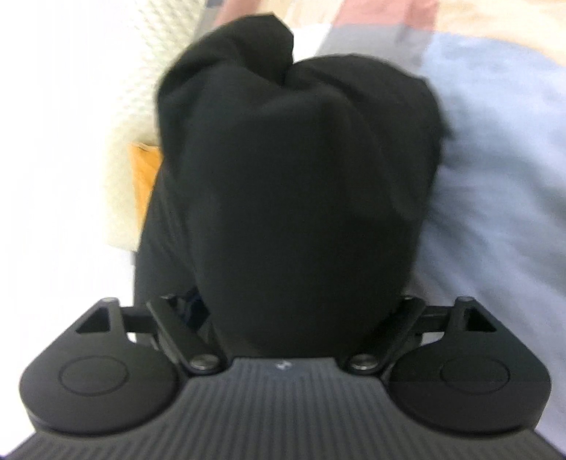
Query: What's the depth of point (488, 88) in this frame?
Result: Maybe 4.0 inches.
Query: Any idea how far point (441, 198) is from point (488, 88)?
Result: Just about 2.8 inches.
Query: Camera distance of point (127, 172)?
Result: That's 39.4 inches.
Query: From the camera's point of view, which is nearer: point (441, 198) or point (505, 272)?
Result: Point (505, 272) is closest.
